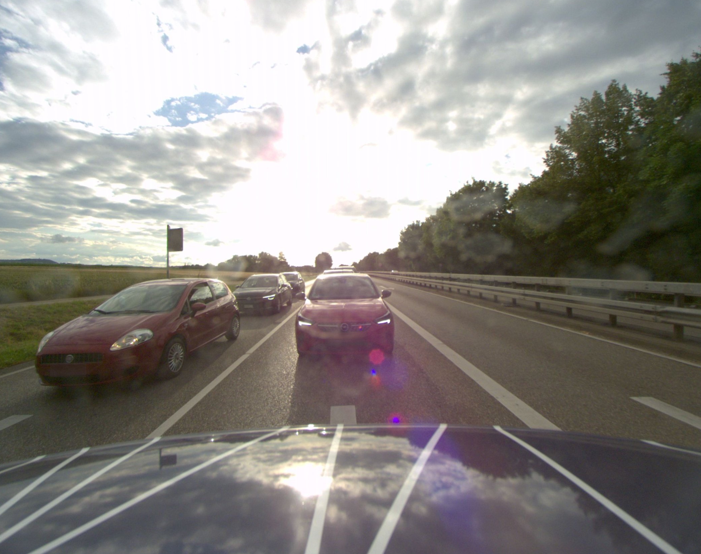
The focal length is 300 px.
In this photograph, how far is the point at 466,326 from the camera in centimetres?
853

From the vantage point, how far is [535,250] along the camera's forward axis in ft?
94.6

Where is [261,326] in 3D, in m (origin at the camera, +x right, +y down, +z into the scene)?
(-2.75, 1.51, 9.22)

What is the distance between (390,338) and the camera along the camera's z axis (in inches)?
198

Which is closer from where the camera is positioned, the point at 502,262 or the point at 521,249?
the point at 521,249

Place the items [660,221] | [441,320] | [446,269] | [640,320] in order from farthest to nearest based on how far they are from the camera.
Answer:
[446,269], [660,221], [441,320], [640,320]

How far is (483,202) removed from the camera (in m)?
40.0

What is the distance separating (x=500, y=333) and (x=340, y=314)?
459cm

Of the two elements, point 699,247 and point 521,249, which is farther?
point 521,249

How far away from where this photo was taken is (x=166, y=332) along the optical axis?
4459 mm

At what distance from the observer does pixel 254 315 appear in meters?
11.7

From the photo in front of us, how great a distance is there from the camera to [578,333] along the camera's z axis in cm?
709

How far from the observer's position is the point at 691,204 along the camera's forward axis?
44.8 feet

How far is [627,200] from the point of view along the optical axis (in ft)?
56.2

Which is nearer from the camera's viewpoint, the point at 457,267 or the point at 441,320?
the point at 441,320

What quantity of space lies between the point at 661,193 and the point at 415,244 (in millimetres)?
51147

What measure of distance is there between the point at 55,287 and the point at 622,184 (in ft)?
118

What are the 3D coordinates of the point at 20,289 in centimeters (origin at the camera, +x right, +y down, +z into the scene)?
(-1582, 58, 1406)

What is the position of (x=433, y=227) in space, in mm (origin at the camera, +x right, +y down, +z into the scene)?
(14981, -8937, 55646)

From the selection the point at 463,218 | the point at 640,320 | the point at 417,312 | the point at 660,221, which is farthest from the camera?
the point at 463,218

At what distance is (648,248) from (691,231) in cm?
196

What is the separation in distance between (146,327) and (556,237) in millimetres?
26165

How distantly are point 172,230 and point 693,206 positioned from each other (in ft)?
75.9
